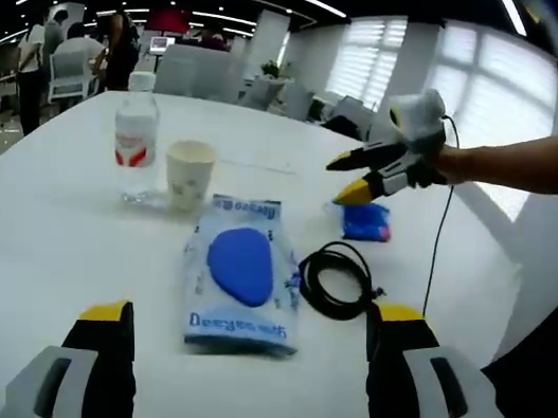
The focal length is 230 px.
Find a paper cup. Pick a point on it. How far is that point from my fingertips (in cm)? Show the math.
Where the fingertips would meet: at (256, 284), depth ≈ 12.4 cm
Paper cup: at (181, 165), depth ≈ 31.4 cm
Ahead = object depth - fingertip depth = 31.4 - 12.4 = 19.0 cm
Right of the fingertips ≈ -11.3 cm
Down from the fingertips ≈ -9.7 cm
Total distance = sqrt(ahead^2 + right^2 + down^2) = sqrt(19.0^2 + (-11.3)^2 + (-9.7)^2) = 24.1 cm
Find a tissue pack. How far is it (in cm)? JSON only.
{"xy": [240, 269], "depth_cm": 27.4}
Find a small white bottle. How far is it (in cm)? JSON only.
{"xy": [137, 117], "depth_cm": 23.0}
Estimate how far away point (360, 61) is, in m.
3.101
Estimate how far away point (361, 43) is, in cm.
302.1
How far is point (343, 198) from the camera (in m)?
0.312
